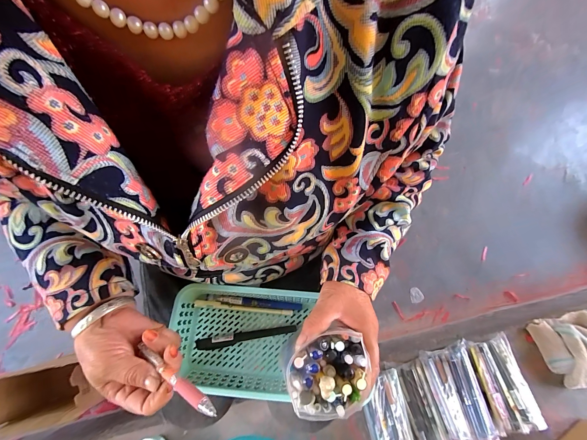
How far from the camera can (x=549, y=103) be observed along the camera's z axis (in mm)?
1057

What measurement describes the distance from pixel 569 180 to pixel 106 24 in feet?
4.423

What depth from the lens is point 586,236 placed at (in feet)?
2.906

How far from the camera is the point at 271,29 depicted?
0.423 feet

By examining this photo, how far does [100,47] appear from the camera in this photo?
136 mm

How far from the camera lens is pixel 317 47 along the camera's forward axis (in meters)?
0.158

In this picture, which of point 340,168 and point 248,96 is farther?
point 340,168

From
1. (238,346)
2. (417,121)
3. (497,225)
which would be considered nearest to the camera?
(417,121)

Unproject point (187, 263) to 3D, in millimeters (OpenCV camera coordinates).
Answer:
(-91, 38, 223)

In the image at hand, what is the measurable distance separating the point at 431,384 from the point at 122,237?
0.641m

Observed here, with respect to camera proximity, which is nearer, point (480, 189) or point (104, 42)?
point (104, 42)

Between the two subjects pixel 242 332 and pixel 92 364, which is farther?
pixel 242 332

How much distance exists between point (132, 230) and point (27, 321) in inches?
38.25

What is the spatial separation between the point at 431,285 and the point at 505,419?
36.9cm

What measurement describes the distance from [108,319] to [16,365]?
84.5cm

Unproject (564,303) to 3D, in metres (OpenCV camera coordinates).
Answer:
(0.737, 0.226, 0.708)

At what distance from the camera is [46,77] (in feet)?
0.411

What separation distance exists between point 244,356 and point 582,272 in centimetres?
109.4

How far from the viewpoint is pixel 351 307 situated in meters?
0.275

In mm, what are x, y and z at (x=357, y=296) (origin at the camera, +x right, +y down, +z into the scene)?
(69, 83, 284)

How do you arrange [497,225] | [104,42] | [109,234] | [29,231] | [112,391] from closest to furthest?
[104,42]
[109,234]
[112,391]
[29,231]
[497,225]

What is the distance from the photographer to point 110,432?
1.917 ft

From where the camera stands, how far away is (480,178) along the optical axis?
979 millimetres
